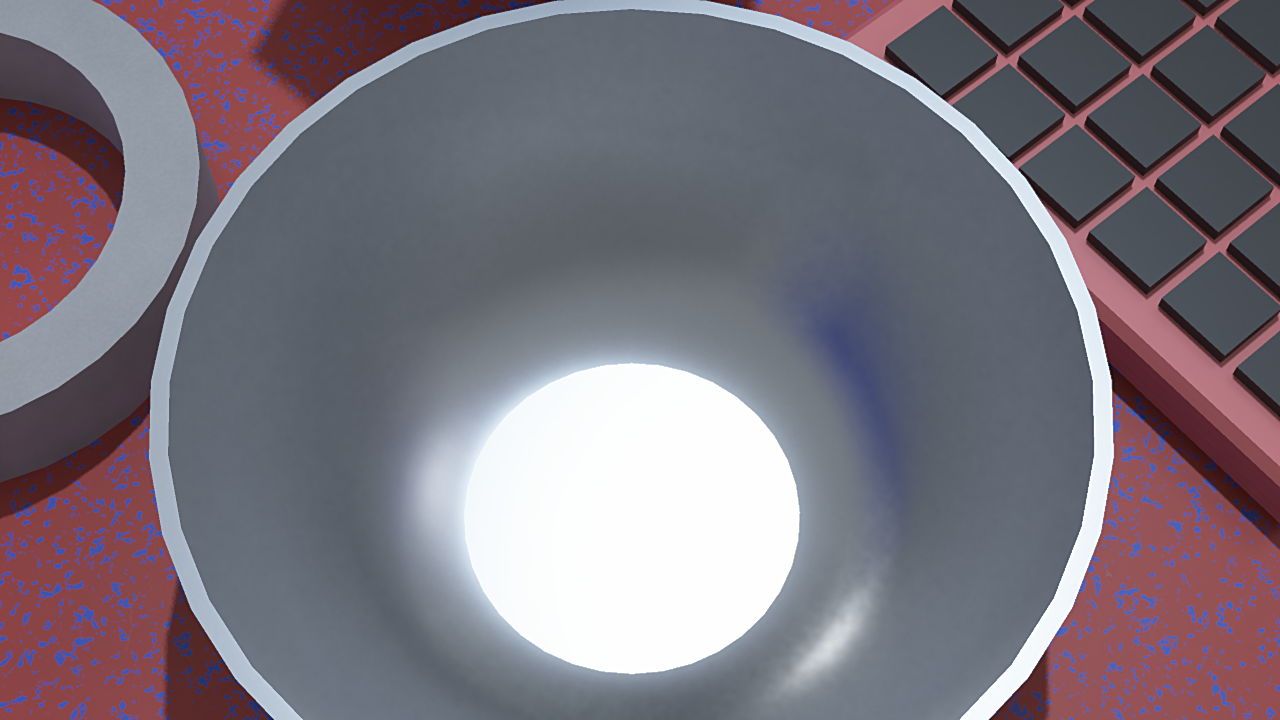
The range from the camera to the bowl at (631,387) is 38.0 cm.
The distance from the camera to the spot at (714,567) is 36.4 cm.
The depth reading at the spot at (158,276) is 36.8 cm.
